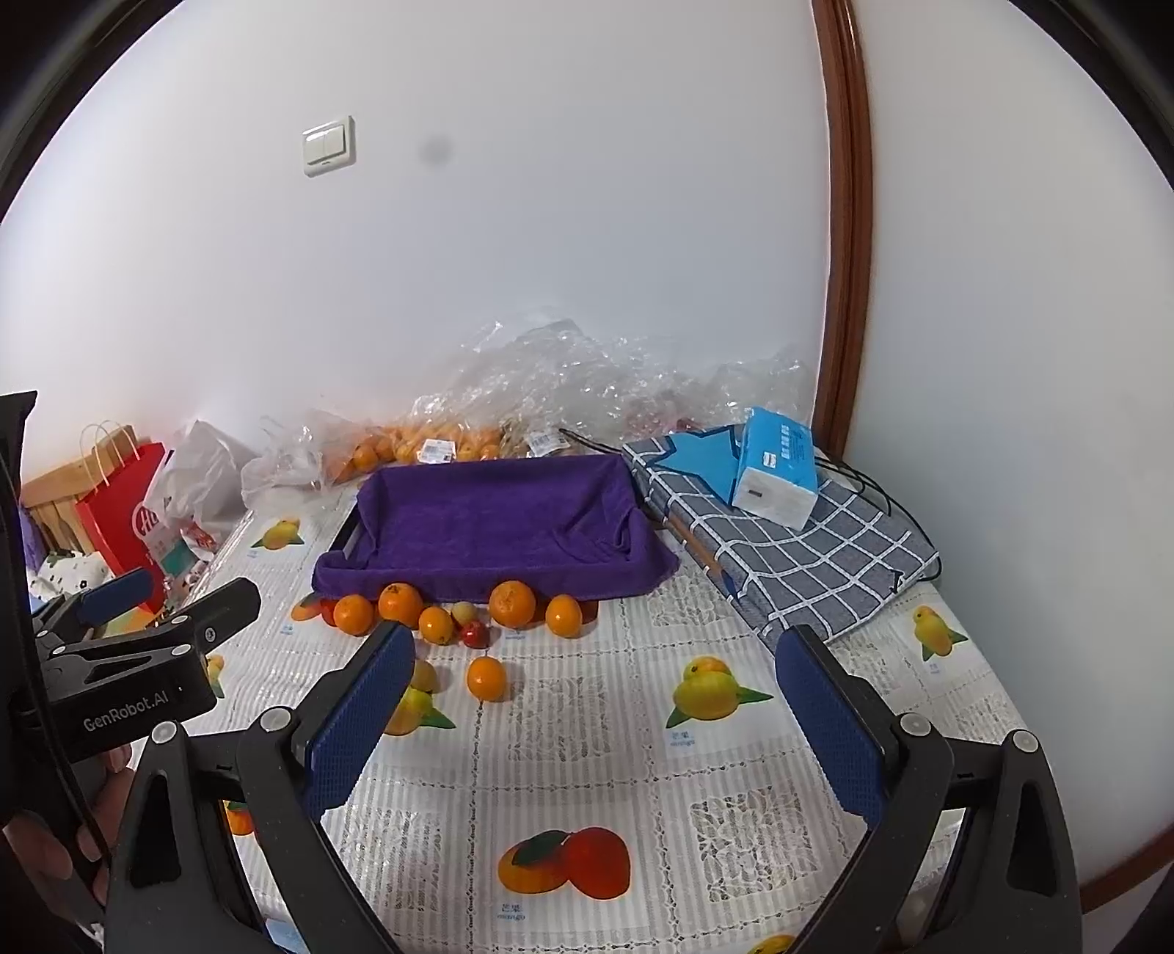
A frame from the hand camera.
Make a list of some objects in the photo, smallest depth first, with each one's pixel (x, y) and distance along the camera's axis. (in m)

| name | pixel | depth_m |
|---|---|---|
| orange fruit | [548, 874] | 0.209 |
| orange fruit | [596, 861] | 0.217 |
| orange fruit | [486, 679] | 0.319 |
| orange fruit | [436, 626] | 0.361 |
| small red fruit | [475, 634] | 0.363 |
| orange fruit | [354, 615] | 0.365 |
| orange fruit | [401, 602] | 0.371 |
| orange fruit | [563, 615] | 0.372 |
| orange fruit | [512, 604] | 0.374 |
| gray checkered cloth | [850, 558] | 0.410 |
| blue white box | [776, 481] | 0.444 |
| purple towel | [575, 526] | 0.498 |
| blue star | [712, 456] | 0.552 |
| orange fruit | [365, 458] | 0.614 |
| orange fruit | [385, 445] | 0.642 |
| clear plastic bag | [549, 376] | 0.648 |

